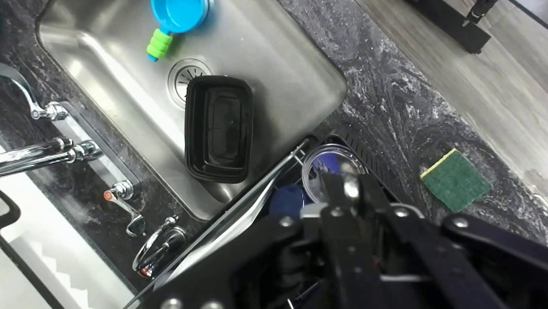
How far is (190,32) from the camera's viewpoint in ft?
2.623

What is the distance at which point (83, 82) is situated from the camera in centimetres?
74.9

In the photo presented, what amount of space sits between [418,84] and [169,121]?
1.816ft

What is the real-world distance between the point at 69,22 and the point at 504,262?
92.4cm

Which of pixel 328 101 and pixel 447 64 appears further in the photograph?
pixel 447 64

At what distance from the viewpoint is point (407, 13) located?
1.316 meters

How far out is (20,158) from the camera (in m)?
0.605

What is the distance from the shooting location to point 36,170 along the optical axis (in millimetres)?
736

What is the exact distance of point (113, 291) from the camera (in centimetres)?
66.9

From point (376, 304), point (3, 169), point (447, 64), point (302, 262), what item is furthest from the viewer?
point (447, 64)

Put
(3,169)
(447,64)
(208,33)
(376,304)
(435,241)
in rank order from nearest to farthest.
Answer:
(376,304)
(435,241)
(3,169)
(208,33)
(447,64)

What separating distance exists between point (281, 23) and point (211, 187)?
387 millimetres

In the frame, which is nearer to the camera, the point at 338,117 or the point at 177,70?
the point at 338,117

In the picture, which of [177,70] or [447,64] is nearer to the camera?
[177,70]

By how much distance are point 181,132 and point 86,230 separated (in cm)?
27.9

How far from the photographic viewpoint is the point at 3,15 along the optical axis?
0.748 m

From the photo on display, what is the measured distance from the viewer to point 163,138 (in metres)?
0.820

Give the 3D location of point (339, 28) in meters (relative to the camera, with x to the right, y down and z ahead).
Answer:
(0.106, -0.202, 0.569)

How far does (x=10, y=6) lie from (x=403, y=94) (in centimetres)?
78.5

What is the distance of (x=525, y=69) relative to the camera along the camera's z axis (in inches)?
49.40

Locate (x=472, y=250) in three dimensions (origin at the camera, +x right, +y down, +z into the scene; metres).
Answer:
(0.064, 0.031, 0.112)

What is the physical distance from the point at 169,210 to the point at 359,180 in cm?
62.8

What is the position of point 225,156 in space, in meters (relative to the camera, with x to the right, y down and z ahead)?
(-0.111, 0.005, 0.829)
